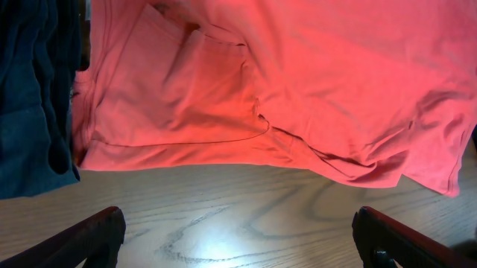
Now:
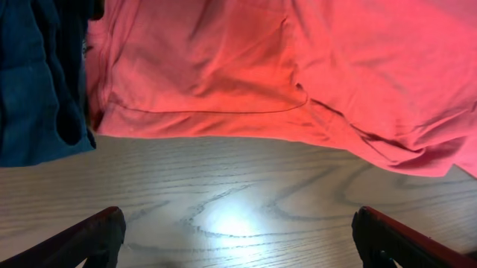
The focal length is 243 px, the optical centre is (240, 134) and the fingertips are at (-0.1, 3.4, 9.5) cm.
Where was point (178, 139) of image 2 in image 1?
[156, 170]
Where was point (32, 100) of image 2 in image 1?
[26, 138]
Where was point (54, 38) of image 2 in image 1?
[49, 87]
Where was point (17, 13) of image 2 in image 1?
[20, 68]
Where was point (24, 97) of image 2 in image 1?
[19, 136]
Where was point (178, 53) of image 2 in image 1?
[154, 95]
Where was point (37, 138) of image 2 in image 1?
[29, 171]
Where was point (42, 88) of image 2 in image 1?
[37, 127]
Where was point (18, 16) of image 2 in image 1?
[20, 71]
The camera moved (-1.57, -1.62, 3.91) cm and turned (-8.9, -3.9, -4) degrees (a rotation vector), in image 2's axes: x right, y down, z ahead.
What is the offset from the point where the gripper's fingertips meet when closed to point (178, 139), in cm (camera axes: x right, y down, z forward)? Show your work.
In image 1: (156, 170)
Lens distortion: small
With the camera's turn undone = (156, 170) rotated by (8.9, 3.9, 4) degrees = (174, 126)
Disparity in y = 126 - 139 = -13 px
Pixels from centre = 126 - 134 = -8 px
Depth = (focal length · move down - pixels from centre · move ahead) / disparity = (243 · (-1.62) - (-8) · 3.91) / (-13) = (-393.66 - (-31.28)) / (-13) = -362.38 / (-13) = 27.9 cm
Right of the camera = (x - centre x) · depth / focal length = (178 - 240) · 27.9 / 243 = -7.1 cm
Down from the camera = (y - centre y) · depth / focal length = (139 - 134) · 27.9 / 243 = 0.6 cm
Offset = (right, down, depth) - fingertips = (-7.1, 0.6, 27.9) - (-0.1, 3.4, 9.5) = (-7.0, -2.8, 18.4) cm
Is that point where the fingertips would close? no
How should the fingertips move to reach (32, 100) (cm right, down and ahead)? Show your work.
In image 1: (26, 138)
Lens distortion: small
With the camera's turn undone = (26, 138) rotated by (8.9, 3.9, 4) degrees = (53, 87)
Disparity in x = 53 - 32 = 21 px
Pixels from centre = 53 - 240 = -187 px
Depth = (focal length · move right - pixels from centre · move ahead) / disparity = (243 · (-1.57) - (-187) · 3.91) / 21 = (-381.51 - (-731.17)) / 21 = 349.66 / 21 = 16.7 cm
Right of the camera ≈ -14.5 cm
Down from the camera ≈ -2.3 cm
Offset = (right, down, depth) - fingertips = (-14.5, -2.3, 16.7) - (-0.1, 3.4, 9.5) = (-14.4, -5.7, 7.2) cm
Is that point where the fingertips would close? no
